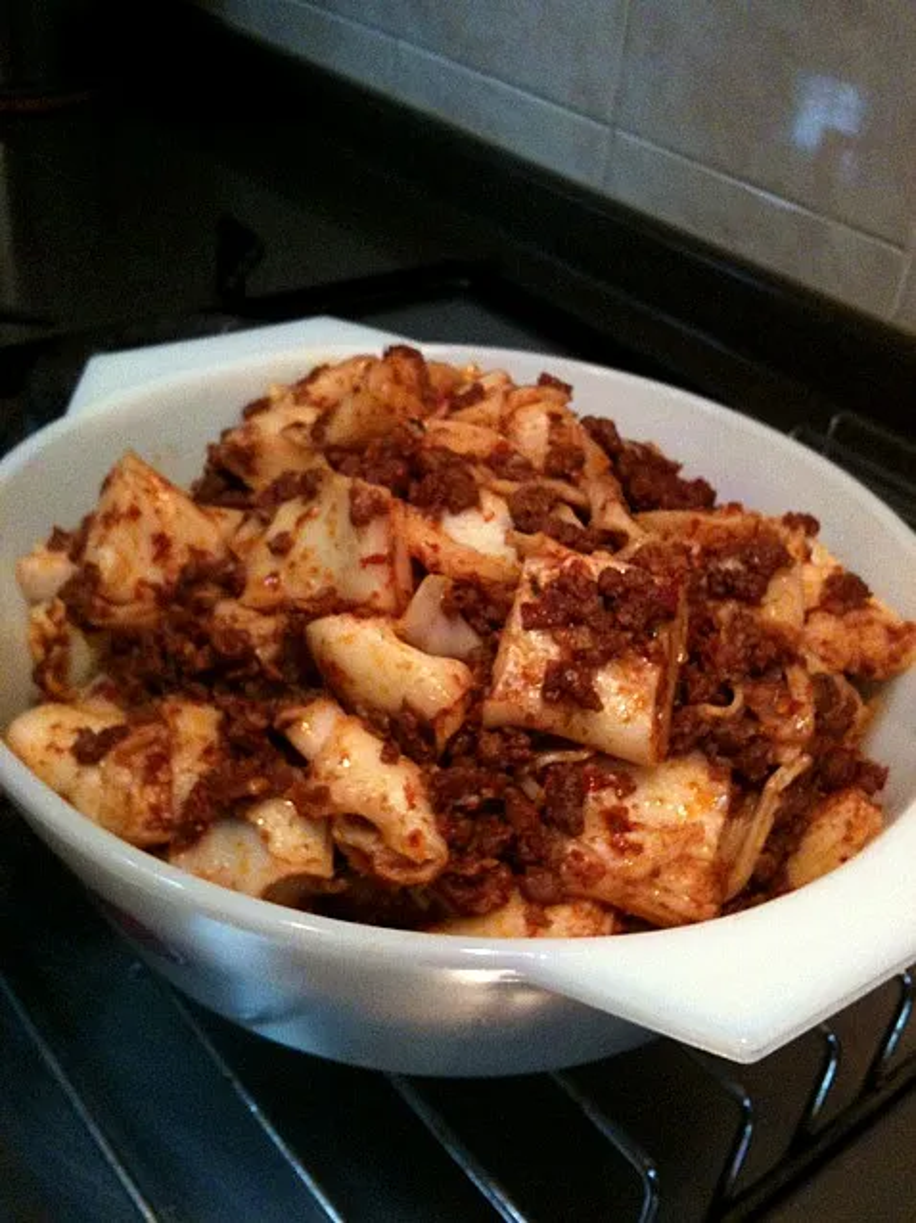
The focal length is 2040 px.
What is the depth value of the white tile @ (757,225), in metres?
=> Around 0.980 metres.
